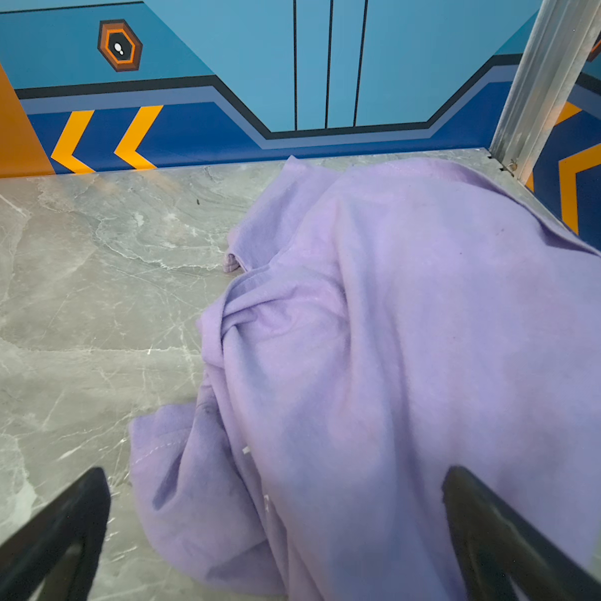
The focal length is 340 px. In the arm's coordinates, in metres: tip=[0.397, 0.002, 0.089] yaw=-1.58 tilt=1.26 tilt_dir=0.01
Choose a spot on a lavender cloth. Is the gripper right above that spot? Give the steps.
Lavender cloth: pixel (418, 332)
Where the gripper would land: (278, 521)
Gap right in the picture ~ 0.072 m
Gap up in the picture ~ 0.075 m
Picture right, in the arm's axes = (cos(yaw), sin(yaw)) = (cos(-1.58), sin(-1.58)) = (-0.009, -1.000)
Picture up, in the arm's axes = (-sin(yaw), cos(yaw)) = (1.000, -0.009)
Move = gap right * picture right + gap up * picture up = 0.072 * (-0.009, -1.000) + 0.075 * (1.000, -0.009) = (0.074, -0.073) m
New position = tip + move = (0.397, 0.002) + (0.074, -0.073) = (0.471, -0.071) m
Length of the move = sqrt(0.074**2 + (-0.073)**2) = 0.104 m
Lined up (within 0.02 m)? 0.104 >= 0.02, so no
